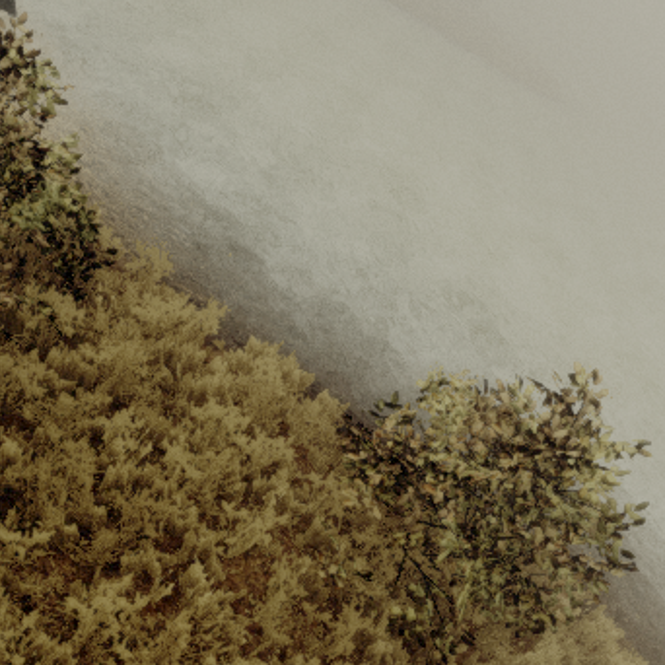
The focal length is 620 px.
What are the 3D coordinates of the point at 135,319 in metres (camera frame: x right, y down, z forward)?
(-2.02, -0.08, 6.52)

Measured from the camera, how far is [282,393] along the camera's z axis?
678cm

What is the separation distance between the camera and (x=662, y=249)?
28831mm

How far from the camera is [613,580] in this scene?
7.68 m

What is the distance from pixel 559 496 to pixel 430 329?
246 inches

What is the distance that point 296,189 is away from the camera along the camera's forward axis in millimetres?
12548

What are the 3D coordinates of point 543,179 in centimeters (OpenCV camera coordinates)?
(853, -592, 2632)

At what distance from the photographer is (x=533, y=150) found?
29.8 meters

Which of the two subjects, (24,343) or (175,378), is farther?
(175,378)

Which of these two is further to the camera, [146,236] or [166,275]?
[146,236]

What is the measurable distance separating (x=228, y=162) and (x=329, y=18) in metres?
18.2

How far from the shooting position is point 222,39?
17620 mm

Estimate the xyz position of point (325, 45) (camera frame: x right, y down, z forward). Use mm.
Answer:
(-207, -9625, 23483)

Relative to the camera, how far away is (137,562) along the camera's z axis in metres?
4.66

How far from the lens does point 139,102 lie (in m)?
11.8

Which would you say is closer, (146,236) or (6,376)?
(6,376)

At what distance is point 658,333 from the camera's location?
61.3 ft

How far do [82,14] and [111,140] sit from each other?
5.11m

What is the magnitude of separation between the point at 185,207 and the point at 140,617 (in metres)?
6.62

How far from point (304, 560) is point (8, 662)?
7.72 ft

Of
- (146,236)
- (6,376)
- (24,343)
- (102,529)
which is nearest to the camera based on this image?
(102,529)

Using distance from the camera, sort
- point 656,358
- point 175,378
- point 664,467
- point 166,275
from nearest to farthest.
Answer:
point 175,378 → point 166,275 → point 664,467 → point 656,358

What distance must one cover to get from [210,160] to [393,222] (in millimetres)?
4274
